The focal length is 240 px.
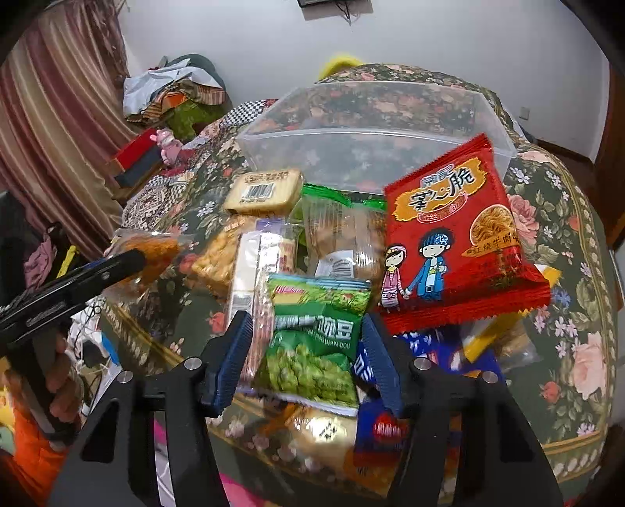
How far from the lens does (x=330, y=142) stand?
18.7 cm

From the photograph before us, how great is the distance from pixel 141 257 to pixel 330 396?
0.164 m

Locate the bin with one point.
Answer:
(371, 129)

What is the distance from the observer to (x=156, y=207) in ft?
2.353

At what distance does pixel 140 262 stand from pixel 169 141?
106.2 cm

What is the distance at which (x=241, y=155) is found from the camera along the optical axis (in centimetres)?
33.6

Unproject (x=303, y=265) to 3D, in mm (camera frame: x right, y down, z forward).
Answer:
(-1, 4, 164)

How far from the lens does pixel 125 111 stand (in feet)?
3.692

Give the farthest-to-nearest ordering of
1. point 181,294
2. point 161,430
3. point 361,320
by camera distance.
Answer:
point 181,294, point 161,430, point 361,320

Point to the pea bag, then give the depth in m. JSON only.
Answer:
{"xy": [312, 343], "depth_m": 0.117}

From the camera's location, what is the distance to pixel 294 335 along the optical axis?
0.120 meters

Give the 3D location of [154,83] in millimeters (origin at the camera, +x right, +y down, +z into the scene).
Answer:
(-1045, -1219, 1091)

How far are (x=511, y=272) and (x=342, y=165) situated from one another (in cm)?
17.1

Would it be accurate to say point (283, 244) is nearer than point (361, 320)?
No

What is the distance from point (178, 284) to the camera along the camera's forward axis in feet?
0.707

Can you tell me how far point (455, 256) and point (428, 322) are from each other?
0.031m

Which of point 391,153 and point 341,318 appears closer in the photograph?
point 341,318

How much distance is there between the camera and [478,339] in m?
0.086

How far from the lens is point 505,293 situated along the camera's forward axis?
2.82 inches
